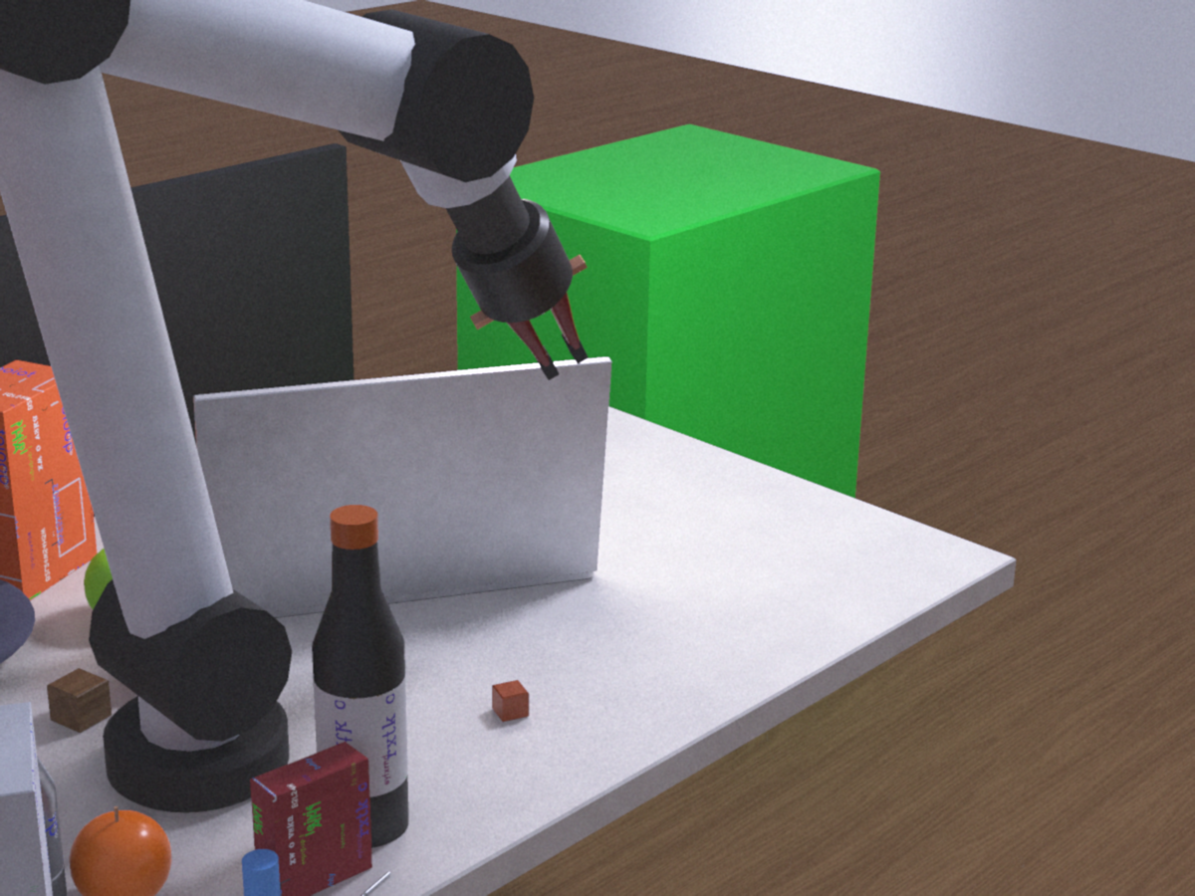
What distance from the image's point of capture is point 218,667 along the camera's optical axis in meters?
1.301

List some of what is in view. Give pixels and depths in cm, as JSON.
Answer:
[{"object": "box", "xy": [315, 818], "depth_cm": 122.7}, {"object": "cube", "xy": [510, 700], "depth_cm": 143.9}]

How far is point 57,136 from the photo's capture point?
3.682 feet

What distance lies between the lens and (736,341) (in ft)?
8.233

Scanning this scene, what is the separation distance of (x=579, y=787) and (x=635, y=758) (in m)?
0.057

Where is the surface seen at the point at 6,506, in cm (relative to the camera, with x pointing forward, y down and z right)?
(156.7, 4.7, -47.5)

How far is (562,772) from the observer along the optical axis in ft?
4.541

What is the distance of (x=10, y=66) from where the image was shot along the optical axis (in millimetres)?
1072

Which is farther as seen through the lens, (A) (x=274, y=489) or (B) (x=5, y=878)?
(A) (x=274, y=489)

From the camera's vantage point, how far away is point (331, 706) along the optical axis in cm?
125.6

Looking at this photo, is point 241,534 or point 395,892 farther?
point 241,534

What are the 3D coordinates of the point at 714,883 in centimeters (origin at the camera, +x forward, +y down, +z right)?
(231.9, 51.8, 13.9)

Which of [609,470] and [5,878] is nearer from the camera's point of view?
[5,878]

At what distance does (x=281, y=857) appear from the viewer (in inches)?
47.97

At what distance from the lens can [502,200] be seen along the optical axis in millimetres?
1360

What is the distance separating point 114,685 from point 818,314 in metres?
1.369

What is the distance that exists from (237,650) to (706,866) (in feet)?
3.826

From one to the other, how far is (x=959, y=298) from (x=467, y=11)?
3479 mm
